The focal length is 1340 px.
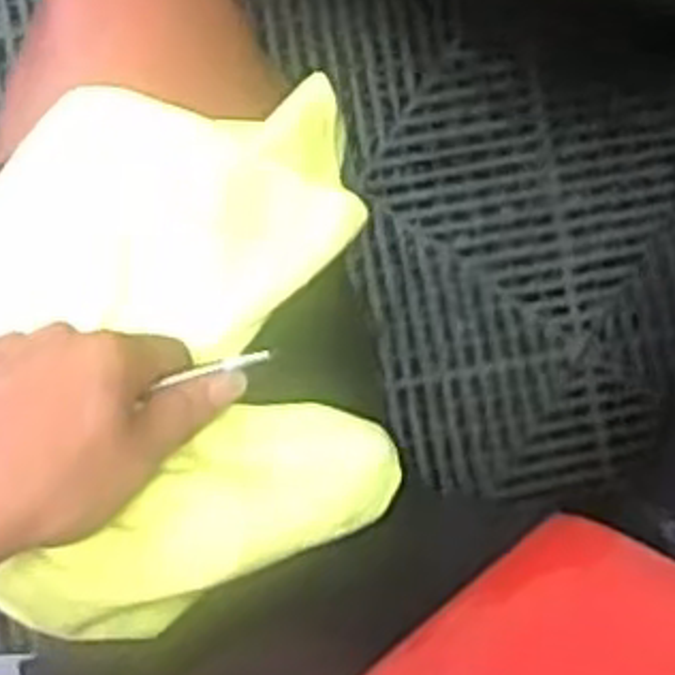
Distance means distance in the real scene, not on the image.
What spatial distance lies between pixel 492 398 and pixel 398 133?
19.7 cm

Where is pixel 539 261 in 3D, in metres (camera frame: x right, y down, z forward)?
(0.142, -0.054, 0.964)

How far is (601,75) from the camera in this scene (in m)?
0.965

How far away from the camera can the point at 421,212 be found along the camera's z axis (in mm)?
941

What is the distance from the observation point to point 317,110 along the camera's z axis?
672 millimetres

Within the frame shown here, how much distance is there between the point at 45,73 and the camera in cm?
66.2

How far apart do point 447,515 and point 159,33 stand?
43.6cm

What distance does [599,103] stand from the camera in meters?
0.965

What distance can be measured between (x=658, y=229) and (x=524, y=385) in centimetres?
14.8

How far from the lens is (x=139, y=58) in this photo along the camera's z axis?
0.662 metres

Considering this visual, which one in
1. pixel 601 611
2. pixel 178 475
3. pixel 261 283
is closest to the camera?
pixel 601 611

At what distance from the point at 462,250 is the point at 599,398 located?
14.3cm

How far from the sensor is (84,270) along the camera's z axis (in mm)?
593

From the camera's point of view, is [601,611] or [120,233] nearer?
[601,611]

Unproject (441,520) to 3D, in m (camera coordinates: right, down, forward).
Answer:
(0.072, 0.128, 0.958)

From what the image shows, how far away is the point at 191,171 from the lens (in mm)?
611

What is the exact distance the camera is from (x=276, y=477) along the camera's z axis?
0.561 m

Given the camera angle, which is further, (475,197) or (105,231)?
(475,197)

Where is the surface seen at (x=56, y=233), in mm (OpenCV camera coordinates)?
(-126, -47, 592)

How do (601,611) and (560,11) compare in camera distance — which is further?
(560,11)

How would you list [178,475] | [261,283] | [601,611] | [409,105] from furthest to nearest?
[409,105]
[261,283]
[178,475]
[601,611]

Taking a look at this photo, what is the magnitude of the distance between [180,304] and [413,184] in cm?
37.1
